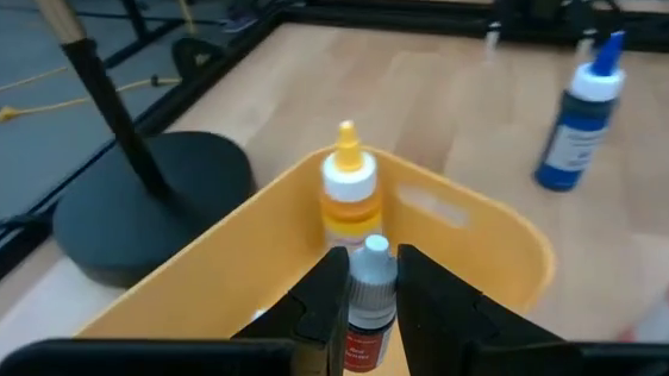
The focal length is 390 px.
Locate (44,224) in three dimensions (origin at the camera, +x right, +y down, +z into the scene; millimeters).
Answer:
(-228, 29, 302)

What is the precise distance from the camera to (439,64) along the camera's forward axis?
0.469 m

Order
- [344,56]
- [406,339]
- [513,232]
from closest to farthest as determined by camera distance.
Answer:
[406,339], [513,232], [344,56]

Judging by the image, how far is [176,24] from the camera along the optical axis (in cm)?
280.7

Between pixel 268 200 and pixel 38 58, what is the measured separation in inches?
122.84

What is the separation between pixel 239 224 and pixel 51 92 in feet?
8.569

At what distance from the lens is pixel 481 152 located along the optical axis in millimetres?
347

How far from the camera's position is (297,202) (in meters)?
0.234

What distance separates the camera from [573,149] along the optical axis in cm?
27.8

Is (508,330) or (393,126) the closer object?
(508,330)

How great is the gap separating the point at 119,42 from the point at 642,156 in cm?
304.4

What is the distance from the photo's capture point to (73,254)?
0.856 feet

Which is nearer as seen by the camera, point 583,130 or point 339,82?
point 583,130

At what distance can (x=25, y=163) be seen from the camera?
1.744 metres

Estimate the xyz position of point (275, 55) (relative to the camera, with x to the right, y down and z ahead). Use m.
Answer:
(-0.078, -0.176, 0.518)

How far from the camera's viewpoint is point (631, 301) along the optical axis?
23.4cm

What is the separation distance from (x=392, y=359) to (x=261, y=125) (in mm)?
270

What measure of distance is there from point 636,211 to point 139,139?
0.369 meters

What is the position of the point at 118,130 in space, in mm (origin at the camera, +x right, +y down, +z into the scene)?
(-144, -38, 259)

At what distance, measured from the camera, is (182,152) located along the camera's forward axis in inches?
13.17

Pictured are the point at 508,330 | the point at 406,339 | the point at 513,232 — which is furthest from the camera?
the point at 513,232

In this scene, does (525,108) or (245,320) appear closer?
(245,320)
